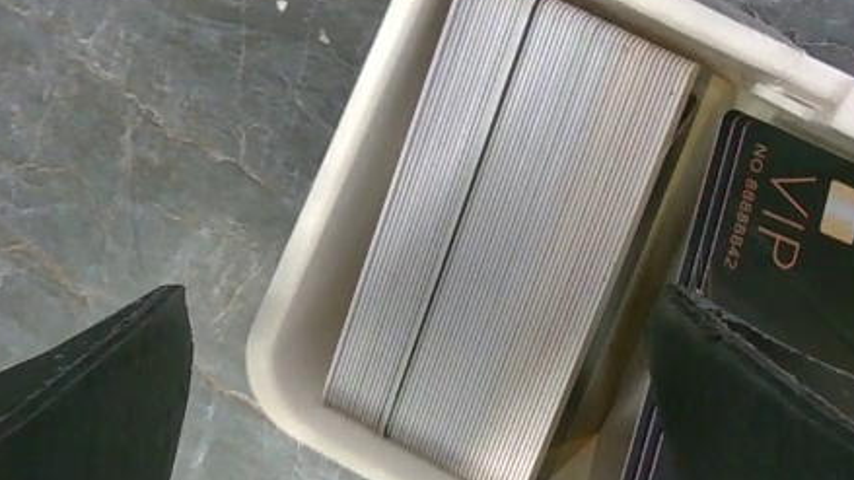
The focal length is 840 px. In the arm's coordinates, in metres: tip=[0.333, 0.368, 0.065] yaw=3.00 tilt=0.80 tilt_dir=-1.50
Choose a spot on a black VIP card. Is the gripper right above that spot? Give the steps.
Black VIP card: at (818, 238)
Spot straight below the gripper: (419, 300)
Offset right in the image ≈ 0.072 m
Offset up in the image ≈ 0.009 m
Image right, in the arm's axes = (cos(yaw), sin(yaw)) = (cos(3.00), sin(3.00)) = (-0.990, 0.141)
Image up, in the arm's axes = (-sin(yaw), cos(yaw)) = (-0.141, -0.990)
Move = offset right × image right + offset up × image up = 0.072 × (-0.990, 0.141) + 0.009 × (-0.141, -0.990) = (-0.073, 0.001) m
New position = tip + move = (0.333, 0.368) + (-0.073, 0.001) = (0.260, 0.369) m
Distance to move = √((-0.073)² + 0.001²) = 0.073 m
Lined up (within 0.02 m)? 0.073 ≥ 0.02, so no
